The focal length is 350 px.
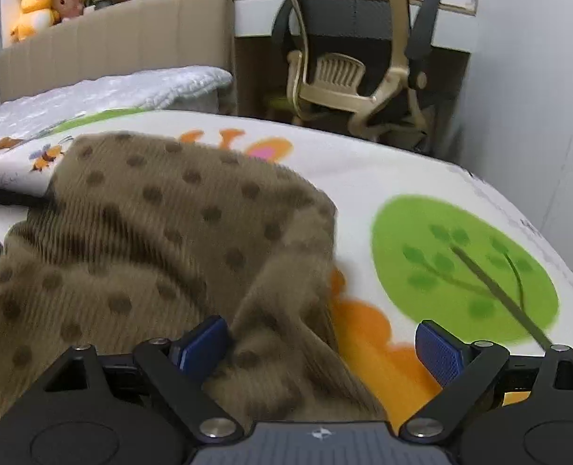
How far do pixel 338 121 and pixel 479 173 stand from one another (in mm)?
526

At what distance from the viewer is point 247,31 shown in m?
1.20

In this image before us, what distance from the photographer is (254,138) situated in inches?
14.51

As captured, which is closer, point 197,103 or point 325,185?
point 325,185

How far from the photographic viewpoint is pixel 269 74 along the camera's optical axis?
1.45 m

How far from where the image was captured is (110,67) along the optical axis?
1239 mm

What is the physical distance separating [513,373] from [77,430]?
0.329 ft

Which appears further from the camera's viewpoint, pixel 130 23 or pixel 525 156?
pixel 130 23

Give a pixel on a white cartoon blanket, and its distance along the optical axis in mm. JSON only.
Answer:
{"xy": [411, 169], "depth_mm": 338}

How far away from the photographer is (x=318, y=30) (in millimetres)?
1104

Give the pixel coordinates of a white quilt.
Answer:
(129, 89)

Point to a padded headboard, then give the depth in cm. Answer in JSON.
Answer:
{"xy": [119, 46], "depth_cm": 119.4}

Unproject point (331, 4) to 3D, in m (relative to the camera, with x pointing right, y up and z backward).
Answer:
(0.138, 0.796, -1.041)

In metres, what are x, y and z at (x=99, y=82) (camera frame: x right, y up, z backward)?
(-0.749, 0.587, -1.159)

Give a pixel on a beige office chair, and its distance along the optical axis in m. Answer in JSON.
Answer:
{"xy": [354, 42], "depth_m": 1.008}

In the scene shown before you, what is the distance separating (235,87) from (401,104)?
26.71 inches

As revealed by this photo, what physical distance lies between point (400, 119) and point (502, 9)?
0.52 metres

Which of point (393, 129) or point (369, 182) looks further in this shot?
point (393, 129)

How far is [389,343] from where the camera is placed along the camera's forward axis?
165mm

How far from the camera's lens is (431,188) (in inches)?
12.07

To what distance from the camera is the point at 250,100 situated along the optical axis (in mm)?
1464
